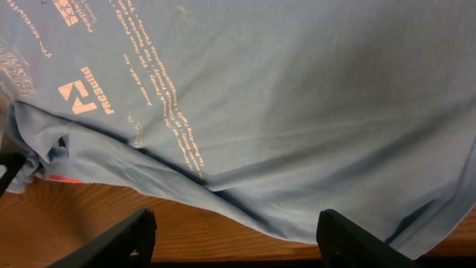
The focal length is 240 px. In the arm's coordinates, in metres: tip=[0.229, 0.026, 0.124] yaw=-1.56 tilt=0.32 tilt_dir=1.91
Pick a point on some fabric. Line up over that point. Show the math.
Fabric: pixel (270, 111)
Where the gripper would land: (284, 97)
Offset right in the image ~ -0.011 m
Offset up in the image ~ -0.015 m
Image right, in the arm's axes = (cos(yaw), sin(yaw)) = (cos(-1.56), sin(-1.56)) = (0.011, -1.000)
Image up, in the arm's axes = (-sin(yaw), cos(yaw)) = (1.000, 0.011)
Move = offset right * image right + offset up * image up = -0.011 * (0.011, -1.000) + (-0.015) * (1.000, 0.011) = (-0.015, 0.011) m
New position = tip + move = (0.229, 0.026) + (-0.015, 0.011) = (0.214, 0.037) m
Length of the move = sqrt((-0.015)**2 + 0.011**2) = 0.019 m
Lined up to begin with (within 0.02 m)? 0.019 < 0.02, so yes
